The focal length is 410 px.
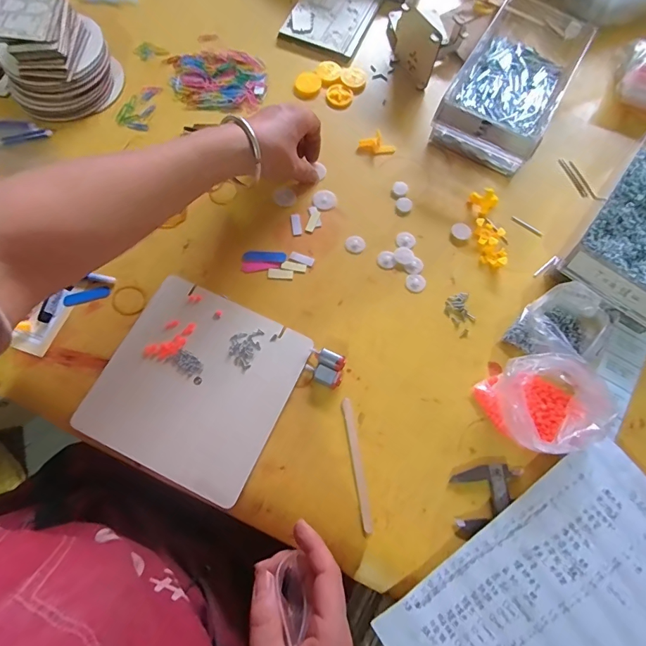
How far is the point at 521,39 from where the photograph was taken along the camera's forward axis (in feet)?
1.954

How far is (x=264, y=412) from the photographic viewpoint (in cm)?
40.0

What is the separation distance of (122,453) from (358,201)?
37.5 centimetres

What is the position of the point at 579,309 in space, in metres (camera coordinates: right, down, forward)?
(0.274, -0.015, 0.434)

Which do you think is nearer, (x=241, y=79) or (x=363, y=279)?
(x=363, y=279)

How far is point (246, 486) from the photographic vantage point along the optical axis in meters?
0.376

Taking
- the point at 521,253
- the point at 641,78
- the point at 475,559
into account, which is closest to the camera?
the point at 475,559

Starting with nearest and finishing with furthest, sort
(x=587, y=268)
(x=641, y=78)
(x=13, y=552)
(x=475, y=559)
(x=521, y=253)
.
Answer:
(x=13, y=552), (x=475, y=559), (x=587, y=268), (x=521, y=253), (x=641, y=78)

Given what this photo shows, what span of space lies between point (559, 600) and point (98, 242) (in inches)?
19.02

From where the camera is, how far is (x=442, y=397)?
417mm

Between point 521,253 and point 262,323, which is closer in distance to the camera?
point 262,323

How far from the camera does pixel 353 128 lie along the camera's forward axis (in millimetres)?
533

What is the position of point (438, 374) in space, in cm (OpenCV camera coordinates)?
(12.1, 5.3, 42.4)

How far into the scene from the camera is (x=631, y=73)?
547mm

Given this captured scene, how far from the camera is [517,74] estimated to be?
55.5 cm

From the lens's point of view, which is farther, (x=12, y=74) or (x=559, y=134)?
(x=559, y=134)

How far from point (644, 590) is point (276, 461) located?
0.336 metres

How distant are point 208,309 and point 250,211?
0.134m

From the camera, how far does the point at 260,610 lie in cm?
29.8

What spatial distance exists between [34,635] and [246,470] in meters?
0.197

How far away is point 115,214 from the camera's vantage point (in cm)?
31.9

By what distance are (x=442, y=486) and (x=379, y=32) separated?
2.079 ft

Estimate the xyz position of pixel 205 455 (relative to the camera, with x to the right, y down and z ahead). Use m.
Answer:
(-0.111, 0.125, 0.384)
